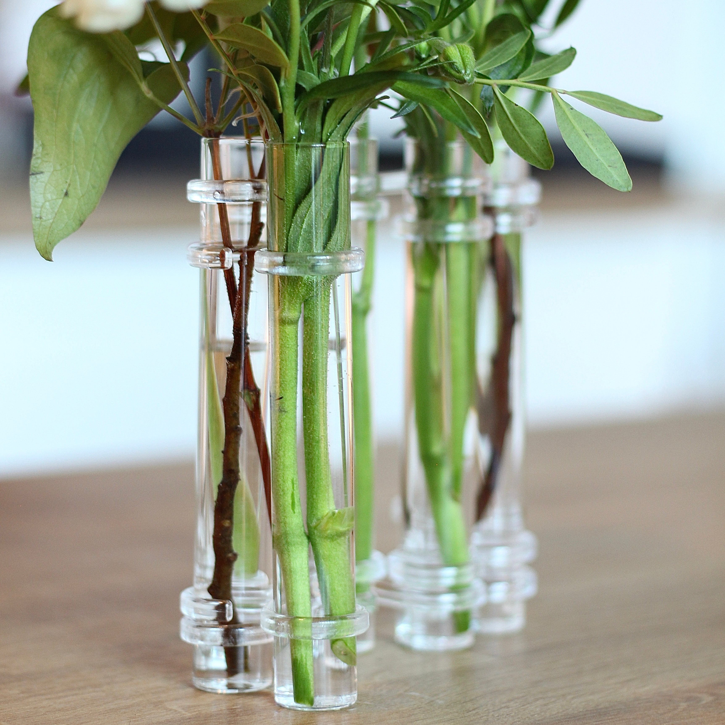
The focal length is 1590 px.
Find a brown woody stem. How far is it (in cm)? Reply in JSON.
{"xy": [233, 411], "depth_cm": 58.6}
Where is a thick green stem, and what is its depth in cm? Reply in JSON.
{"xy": [288, 479], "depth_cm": 56.7}
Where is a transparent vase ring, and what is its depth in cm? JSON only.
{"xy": [310, 263], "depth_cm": 55.4}
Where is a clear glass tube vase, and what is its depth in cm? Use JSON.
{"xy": [312, 425], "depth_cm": 56.4}
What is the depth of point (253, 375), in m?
0.588
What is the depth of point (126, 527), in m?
0.843
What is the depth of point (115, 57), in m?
0.585
